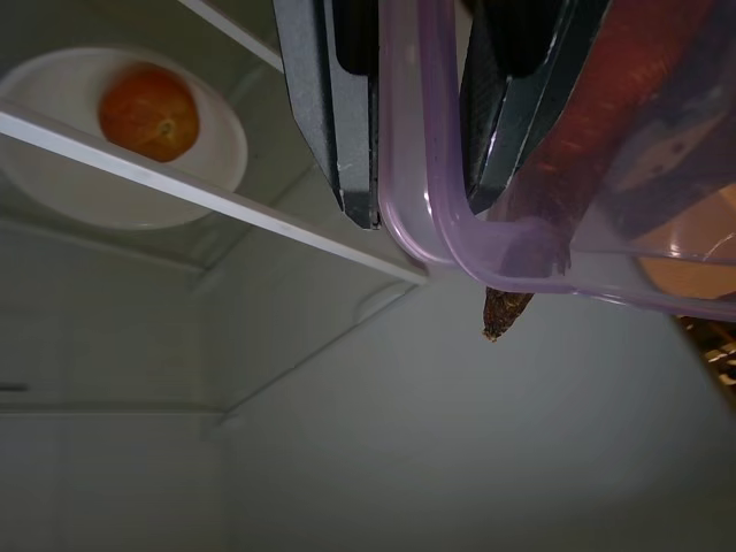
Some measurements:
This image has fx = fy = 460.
Operator: Tell me which of the spot at pixel (475, 140) and the spot at pixel (395, 267) is more distant from the lens.
Robot: the spot at pixel (395, 267)
Operator: How far away from the viewer does the spot at pixel (205, 234) sit, in centimeters?
Robot: 41 cm
Operator: is the spot at pixel (510, 159) closer than 10 cm to the camera
Reply YES or NO.
Robot: YES
Operator: Find the depth of the spot at pixel (369, 182). Measure in centimeters.
Robot: 8 cm
